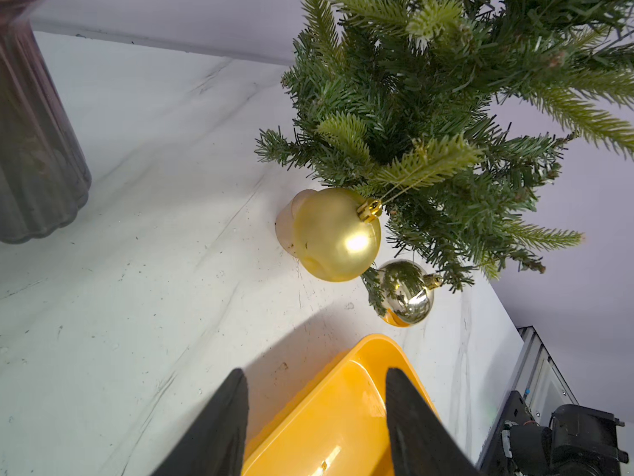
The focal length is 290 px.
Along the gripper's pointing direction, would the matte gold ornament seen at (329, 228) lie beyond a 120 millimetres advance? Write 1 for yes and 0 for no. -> 0
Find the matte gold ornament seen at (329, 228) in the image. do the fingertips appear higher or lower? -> In the image, the fingertips appear lower than the matte gold ornament seen at (329, 228).
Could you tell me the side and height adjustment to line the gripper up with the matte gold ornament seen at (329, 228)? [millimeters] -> Go 4 millimetres to the right and 11 millimetres up.
